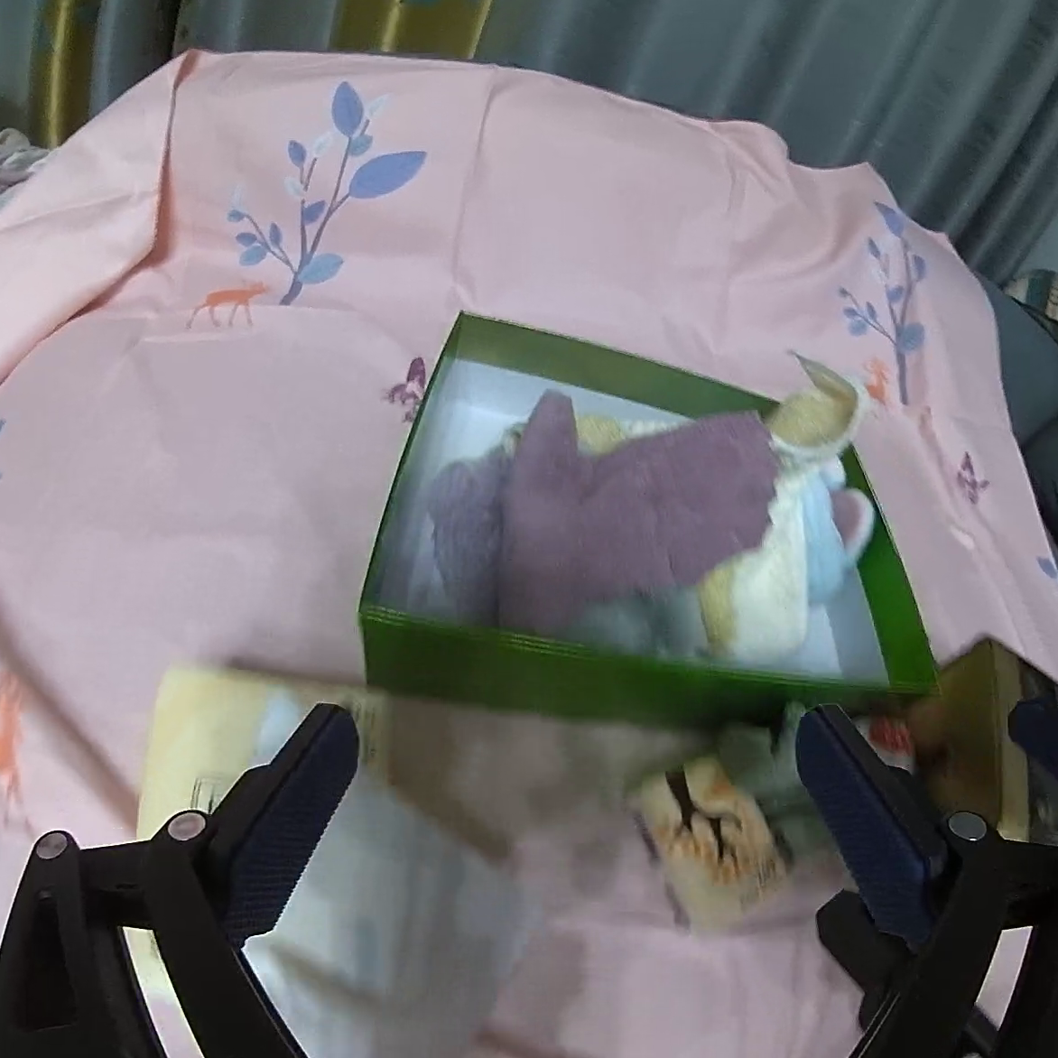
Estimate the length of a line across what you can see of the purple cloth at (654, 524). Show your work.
True span ~ 11.0 cm
Edge pixels: (502, 508), (763, 537)
Span in the image = sqrt((763 - 502)**2 + (537 - 508)**2) = 263 px
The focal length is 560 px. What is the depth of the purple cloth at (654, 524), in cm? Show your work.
Distance from the camera = focal length * true span / span in the image = 560 * 11.0 / 263 = 23.4 cm
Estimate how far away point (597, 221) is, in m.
0.420
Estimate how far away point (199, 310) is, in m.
0.319
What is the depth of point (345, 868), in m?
0.138
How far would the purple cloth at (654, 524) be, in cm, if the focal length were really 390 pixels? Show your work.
Distance from the camera = focal length * true span / span in the image = 390 * 11.0 / 263 = 16.3 cm
